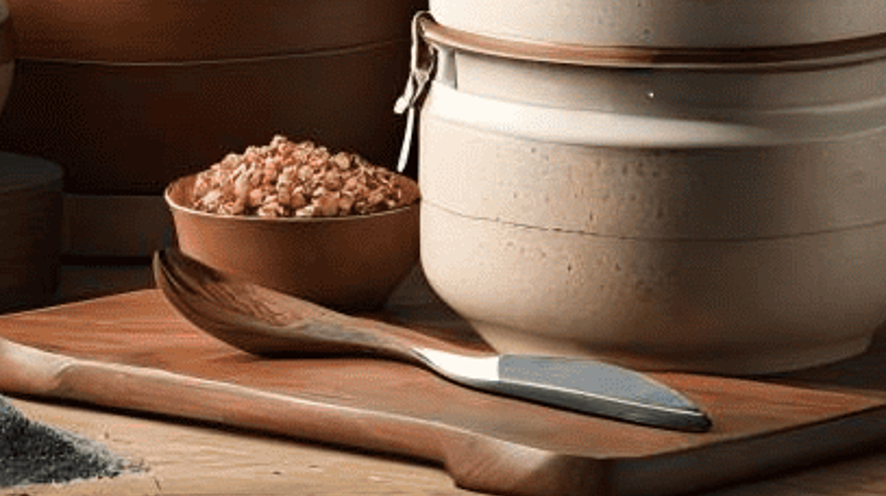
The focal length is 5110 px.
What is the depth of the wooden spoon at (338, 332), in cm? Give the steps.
Edge pixels: (158, 286), (707, 431)
True size parallel to the image plane ≈ 23.1 cm
Apparent size = sqrt((707 - 158)^2 + (431 - 286)^2) = 568 px
Depth = focal length * true size / apparent size = 5110 * 23.1 / 568 = 207.8 cm
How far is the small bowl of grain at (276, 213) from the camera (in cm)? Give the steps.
Edge pixels: (167, 184), (417, 261)
True size parallel to the image plane ≈ 11.2 cm
Apparent size = sqrt((417 - 167)^2 + (261 - 184)^2) = 262 px
Depth = focal length * true size / apparent size = 5110 * 11.2 / 262 = 218.4 cm
